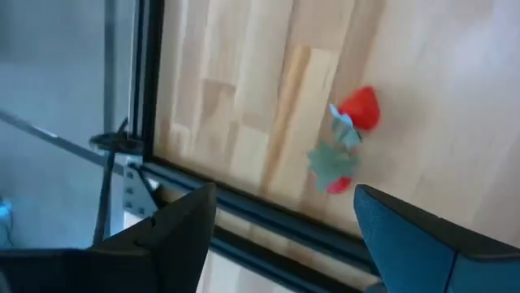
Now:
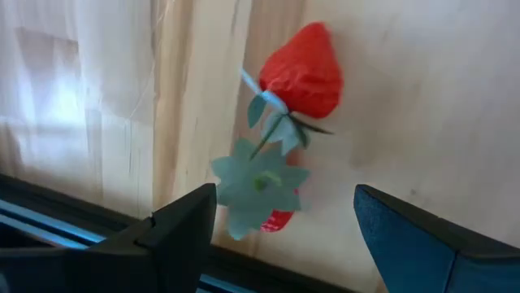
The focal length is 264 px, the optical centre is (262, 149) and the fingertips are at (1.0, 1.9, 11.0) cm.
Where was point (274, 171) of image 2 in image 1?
[341, 159]
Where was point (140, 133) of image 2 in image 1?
[260, 138]
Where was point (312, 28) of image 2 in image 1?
[365, 87]
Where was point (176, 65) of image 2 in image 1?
[289, 102]
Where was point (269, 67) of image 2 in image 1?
[341, 104]
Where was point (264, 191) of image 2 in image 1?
[336, 168]
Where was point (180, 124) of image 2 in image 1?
[286, 134]
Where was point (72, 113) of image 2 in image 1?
[220, 128]
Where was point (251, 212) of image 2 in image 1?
[326, 181]
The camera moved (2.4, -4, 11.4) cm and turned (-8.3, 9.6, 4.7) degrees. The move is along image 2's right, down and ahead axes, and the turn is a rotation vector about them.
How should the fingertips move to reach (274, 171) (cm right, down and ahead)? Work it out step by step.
In image 1: (341, 159)
Lens distortion: small
Corrected for the turn = (341, 159) rotated by (8.3, -9.6, -4.7) degrees = (294, 116)
Disparity in y = 116 - 171 = -55 px
Pixels from centre = 116 - 149 = -33 px
Depth = (focal length * move down - pixels from centre * move ahead) / disparity = (264 * (-4) - (-33) * 11.4) / (-55) = (-1056 - (-376.2)) / (-55) = -679.8 / (-55) = 12.4 cm
Right of the camera = (x - centre x) * depth / focal length = (274 - 262) * 12.4 / 264 = 0.6 cm
Down from the camera = (y - centre y) * depth / focal length = (171 - 149) * 12.4 / 264 = 1.0 cm
Offset = (right, down, depth) - fingertips = (0.6, 1.0, 12.4) - (1.0, 1.9, 11.0) = (-0.4, -0.9, 1.4) cm
Between the fingers? no
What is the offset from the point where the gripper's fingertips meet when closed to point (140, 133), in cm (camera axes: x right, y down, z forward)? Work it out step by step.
In image 1: (260, 138)
Lens distortion: small
Corrected for the turn = (260, 138) rotated by (8.3, -9.6, -4.7) degrees = (212, 101)
Disparity in x = 212 - 140 = 72 px
Pixels from centre = 212 - 262 = -50 px
Depth = (focal length * move right - pixels from centre * move ahead) / disparity = (264 * 2.4 - (-50) * 11.4) / 72 = (633.6 - (-570)) / 72 = 1203.6 / 72 = 16.7 cm
Right of the camera = (x - centre x) * depth / focal length = (140 - 262) * 16.7 / 264 = -7.7 cm
Down from the camera = (y - centre y) * depth / focal length = (133 - 149) * 16.7 / 264 = -1.0 cm
Offset = (right, down, depth) - fingertips = (-7.7, -1.0, 16.7) - (1.0, 1.9, 11.0) = (-8.7, -2.9, 5.7) cm
Between the fingers? no
